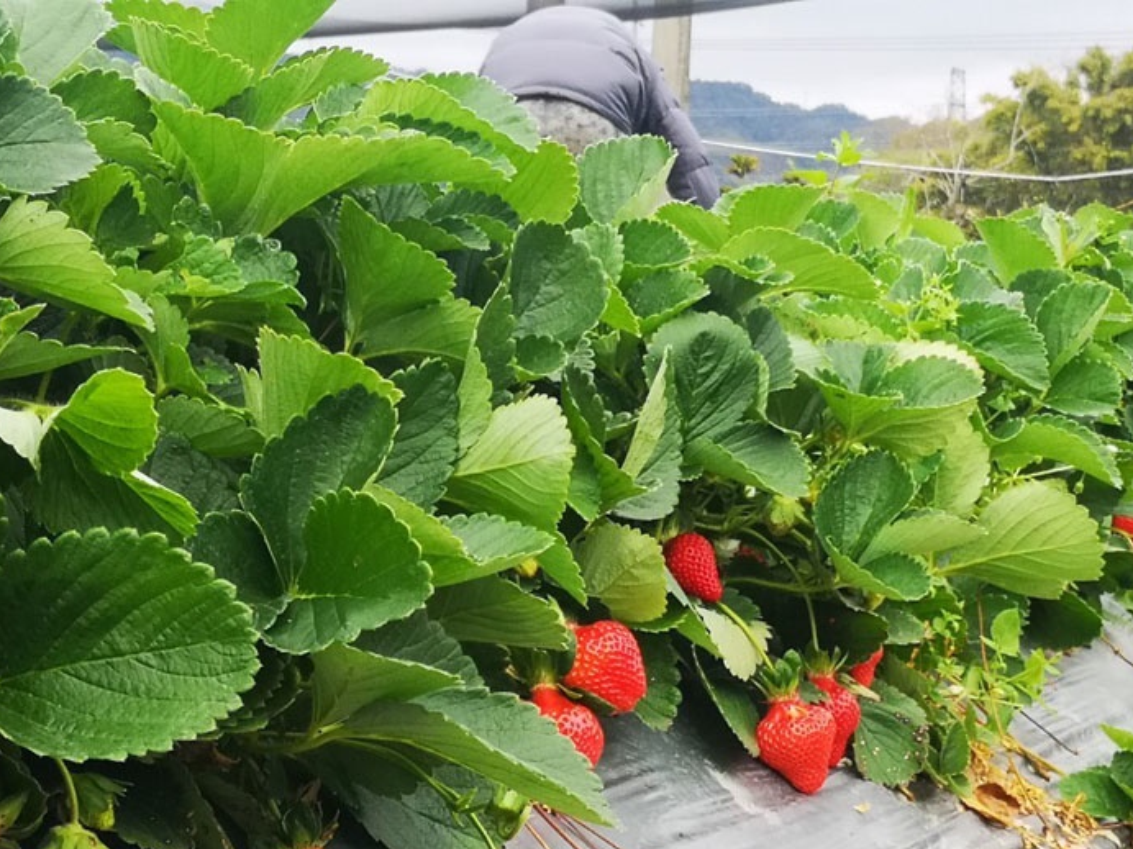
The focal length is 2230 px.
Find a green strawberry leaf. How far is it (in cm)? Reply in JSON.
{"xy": [302, 164], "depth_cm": 60.7}
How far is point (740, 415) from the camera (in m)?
0.67
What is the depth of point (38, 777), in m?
0.59
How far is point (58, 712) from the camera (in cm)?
57.1
